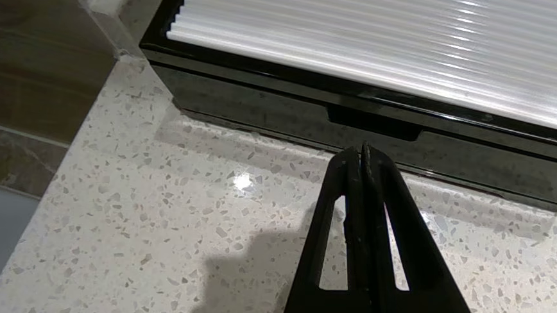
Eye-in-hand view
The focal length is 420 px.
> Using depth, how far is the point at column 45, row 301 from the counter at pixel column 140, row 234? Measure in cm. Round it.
6 cm
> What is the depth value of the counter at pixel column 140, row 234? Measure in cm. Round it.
23 cm
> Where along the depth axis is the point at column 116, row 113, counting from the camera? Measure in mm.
258 mm
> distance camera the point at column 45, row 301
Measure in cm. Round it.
22 cm
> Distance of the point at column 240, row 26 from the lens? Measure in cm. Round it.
19 cm
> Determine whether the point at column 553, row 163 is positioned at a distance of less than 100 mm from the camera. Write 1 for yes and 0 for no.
0
